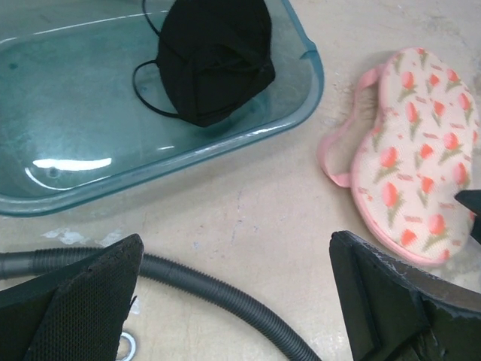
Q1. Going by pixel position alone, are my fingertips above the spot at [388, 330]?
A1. yes

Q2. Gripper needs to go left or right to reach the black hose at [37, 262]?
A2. left

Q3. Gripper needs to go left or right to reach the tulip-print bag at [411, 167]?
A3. right

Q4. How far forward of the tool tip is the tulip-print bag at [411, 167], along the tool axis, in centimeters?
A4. approx. 20.4 centimeters

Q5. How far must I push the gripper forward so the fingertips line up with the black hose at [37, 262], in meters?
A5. approx. 0.059 meters

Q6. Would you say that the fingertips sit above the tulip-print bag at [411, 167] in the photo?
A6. no

